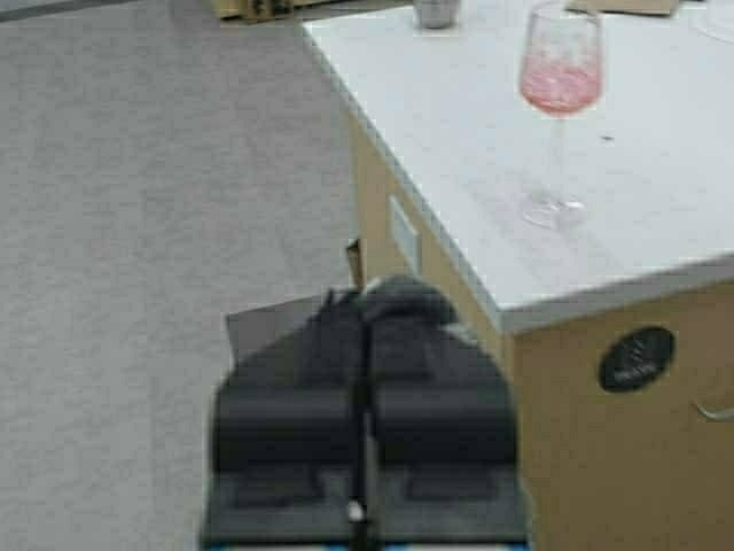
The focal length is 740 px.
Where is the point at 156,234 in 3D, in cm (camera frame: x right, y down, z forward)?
(-79.0, -8.2, 241.5)

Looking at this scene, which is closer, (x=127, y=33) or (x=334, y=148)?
(x=334, y=148)

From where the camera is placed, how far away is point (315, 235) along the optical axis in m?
2.33

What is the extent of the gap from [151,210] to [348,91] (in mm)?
1674

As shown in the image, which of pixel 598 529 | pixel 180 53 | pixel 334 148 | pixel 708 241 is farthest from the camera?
pixel 180 53

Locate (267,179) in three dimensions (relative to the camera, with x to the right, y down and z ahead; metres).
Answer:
(-0.467, -0.290, 2.668)

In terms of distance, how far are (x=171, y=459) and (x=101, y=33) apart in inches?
132.84

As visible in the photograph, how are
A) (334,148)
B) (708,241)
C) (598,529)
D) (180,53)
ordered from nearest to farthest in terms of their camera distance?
(708,241) < (598,529) < (334,148) < (180,53)

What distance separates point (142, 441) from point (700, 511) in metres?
1.21

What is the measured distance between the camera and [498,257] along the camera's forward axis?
70.7 centimetres

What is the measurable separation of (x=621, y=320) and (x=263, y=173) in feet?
7.02

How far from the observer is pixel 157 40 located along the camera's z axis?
4060mm

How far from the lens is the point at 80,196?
2.67 m

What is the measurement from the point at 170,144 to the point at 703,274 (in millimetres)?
2630

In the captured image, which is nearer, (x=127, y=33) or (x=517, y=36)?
(x=517, y=36)

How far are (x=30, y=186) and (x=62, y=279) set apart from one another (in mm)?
715

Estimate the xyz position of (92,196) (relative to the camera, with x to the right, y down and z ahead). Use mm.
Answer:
(-1105, -228, 2659)

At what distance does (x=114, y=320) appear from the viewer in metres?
2.05

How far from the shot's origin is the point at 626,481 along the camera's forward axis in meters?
0.89

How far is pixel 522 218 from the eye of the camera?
759 millimetres

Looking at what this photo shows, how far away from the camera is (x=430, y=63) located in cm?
112.7

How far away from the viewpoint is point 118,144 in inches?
118.46

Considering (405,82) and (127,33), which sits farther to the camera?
(127,33)
